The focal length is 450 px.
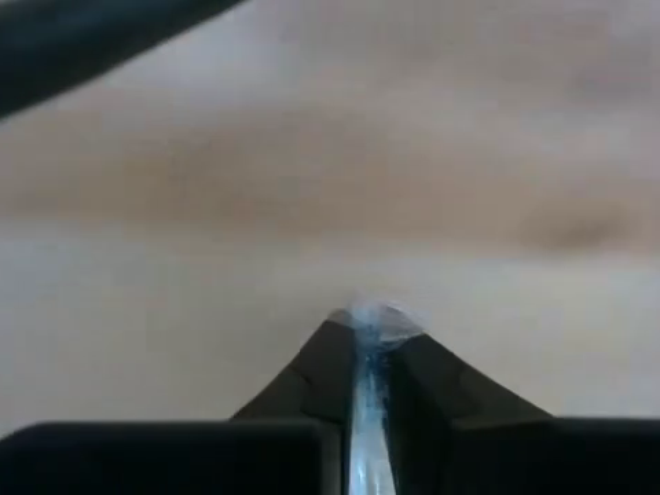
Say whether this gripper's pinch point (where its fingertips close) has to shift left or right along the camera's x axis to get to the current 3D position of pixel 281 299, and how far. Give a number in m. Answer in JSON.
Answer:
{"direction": "left", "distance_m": 0.022}

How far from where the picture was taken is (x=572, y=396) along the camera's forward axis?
158mm

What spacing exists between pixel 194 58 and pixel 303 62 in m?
0.025

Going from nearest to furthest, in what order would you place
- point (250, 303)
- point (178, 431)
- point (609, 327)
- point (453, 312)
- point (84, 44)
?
point (178, 431) → point (84, 44) → point (250, 303) → point (453, 312) → point (609, 327)

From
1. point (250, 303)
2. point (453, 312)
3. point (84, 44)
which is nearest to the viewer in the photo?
point (84, 44)

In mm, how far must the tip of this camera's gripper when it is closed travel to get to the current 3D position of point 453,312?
38

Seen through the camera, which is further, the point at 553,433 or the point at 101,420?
the point at 101,420

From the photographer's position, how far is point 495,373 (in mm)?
144

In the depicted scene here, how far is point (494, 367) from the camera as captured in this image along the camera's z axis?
0.472 feet

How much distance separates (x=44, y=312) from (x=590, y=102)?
0.528ft

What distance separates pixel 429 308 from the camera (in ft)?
0.432

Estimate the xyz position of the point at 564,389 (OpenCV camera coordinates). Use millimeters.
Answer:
(82, 50, 156)

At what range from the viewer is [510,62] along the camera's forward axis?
0.413 ft

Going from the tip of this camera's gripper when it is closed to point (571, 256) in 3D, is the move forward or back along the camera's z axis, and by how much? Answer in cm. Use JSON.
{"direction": "forward", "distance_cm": 3.6}

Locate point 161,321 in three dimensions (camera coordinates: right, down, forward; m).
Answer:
(-0.041, 0.018, 0.107)

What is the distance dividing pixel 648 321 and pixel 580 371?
3.4 cm

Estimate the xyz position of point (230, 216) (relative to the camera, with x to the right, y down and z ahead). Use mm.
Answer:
(-24, -8, 108)

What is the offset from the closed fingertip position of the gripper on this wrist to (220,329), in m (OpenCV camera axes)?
(-0.037, 0.001, 0.003)

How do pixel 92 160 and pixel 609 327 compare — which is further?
pixel 609 327

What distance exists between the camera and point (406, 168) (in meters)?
0.121

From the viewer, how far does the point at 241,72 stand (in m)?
0.103

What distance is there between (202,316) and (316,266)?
32mm

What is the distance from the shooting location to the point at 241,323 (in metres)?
0.114

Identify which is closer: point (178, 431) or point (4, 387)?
point (178, 431)

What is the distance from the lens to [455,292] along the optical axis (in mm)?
134

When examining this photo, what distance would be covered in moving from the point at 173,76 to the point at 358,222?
2.23 inches
